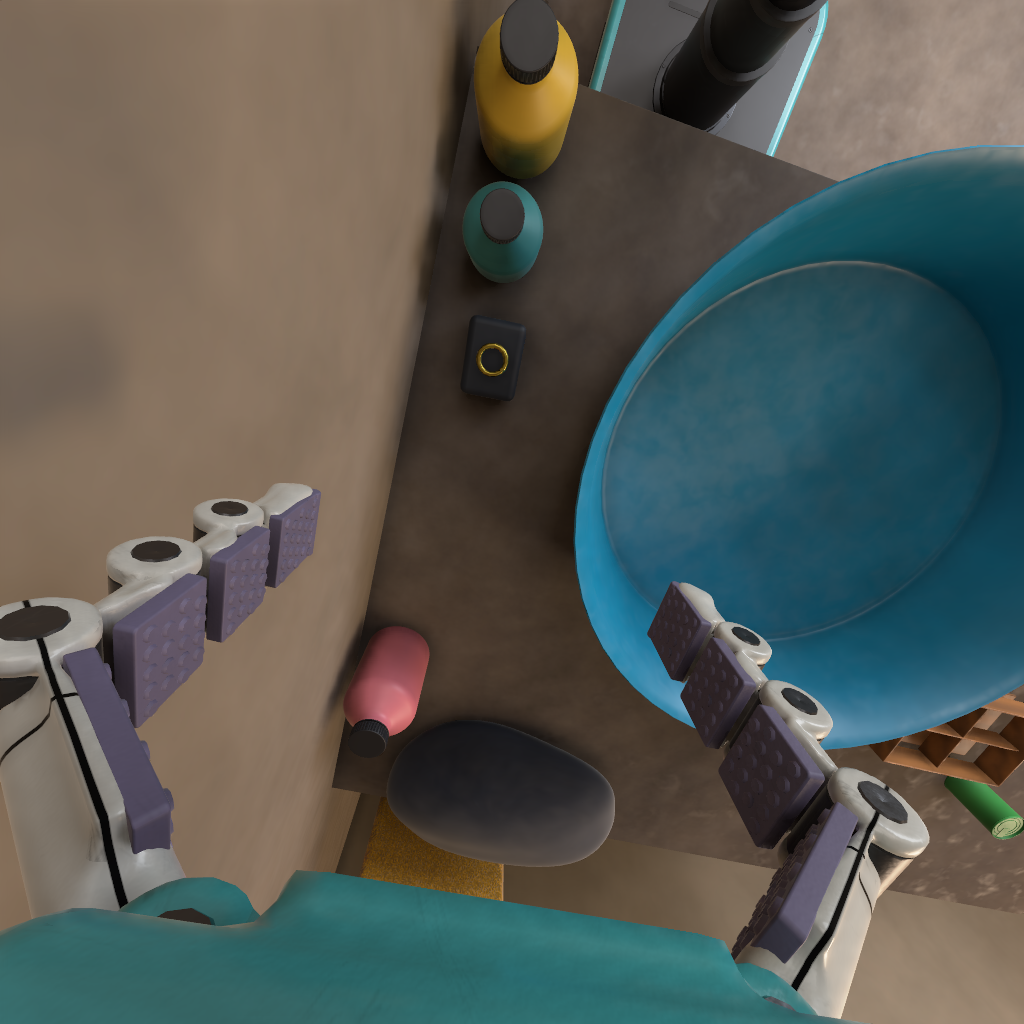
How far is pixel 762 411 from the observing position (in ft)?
2.122

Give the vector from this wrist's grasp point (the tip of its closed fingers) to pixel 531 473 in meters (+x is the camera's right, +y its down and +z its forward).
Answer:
(0.035, -0.077, 0.537)

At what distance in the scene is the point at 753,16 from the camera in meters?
0.707

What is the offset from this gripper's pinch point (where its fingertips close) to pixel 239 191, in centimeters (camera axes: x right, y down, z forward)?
(-10.1, -14.3, 2.6)

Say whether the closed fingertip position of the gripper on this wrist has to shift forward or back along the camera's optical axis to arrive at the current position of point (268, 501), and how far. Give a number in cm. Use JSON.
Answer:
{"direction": "back", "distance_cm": 2.7}

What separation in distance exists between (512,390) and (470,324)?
0.098 metres

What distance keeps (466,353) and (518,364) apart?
6.9 cm

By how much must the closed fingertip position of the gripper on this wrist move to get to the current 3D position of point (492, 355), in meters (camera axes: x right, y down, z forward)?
(-0.020, -0.221, 0.434)

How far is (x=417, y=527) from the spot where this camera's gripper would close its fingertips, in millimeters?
586

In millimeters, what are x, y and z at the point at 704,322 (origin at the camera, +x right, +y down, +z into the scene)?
(259, -255, 603)

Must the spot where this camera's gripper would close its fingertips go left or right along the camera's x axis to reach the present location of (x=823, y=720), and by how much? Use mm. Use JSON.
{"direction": "right", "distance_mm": 75}

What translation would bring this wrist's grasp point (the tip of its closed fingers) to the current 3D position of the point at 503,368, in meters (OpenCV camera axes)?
(-0.005, -0.205, 0.435)

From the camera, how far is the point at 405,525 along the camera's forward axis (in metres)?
0.715

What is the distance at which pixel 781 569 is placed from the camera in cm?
74.1

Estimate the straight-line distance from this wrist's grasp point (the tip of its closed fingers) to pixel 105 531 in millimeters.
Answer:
133

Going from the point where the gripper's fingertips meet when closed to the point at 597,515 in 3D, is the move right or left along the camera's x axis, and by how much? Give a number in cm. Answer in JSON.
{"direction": "right", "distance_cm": 13.2}

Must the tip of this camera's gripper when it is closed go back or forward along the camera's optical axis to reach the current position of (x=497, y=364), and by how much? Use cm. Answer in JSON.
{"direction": "forward", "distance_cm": 43.8}

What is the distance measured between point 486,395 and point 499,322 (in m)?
0.092

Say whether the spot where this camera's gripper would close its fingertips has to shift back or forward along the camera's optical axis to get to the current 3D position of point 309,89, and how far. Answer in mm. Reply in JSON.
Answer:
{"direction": "forward", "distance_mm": 55}

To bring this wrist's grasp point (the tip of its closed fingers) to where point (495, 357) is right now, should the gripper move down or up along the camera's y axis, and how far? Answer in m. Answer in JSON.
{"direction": "up", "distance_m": 0.219}
